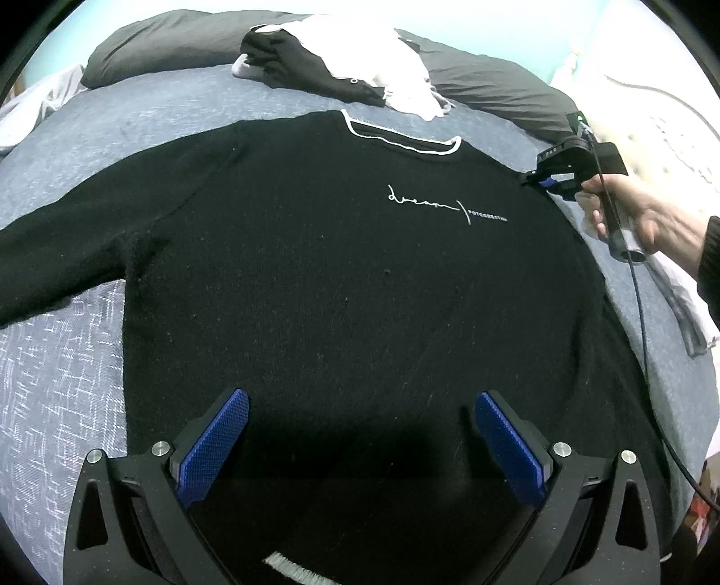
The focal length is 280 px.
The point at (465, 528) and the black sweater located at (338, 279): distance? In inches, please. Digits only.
5.7
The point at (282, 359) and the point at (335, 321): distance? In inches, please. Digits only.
1.3
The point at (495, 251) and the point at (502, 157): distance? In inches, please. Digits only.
14.0
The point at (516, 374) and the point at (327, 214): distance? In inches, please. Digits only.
6.2
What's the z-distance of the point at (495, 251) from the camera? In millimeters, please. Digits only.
205
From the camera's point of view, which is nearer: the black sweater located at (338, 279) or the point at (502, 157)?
black sweater located at (338, 279)
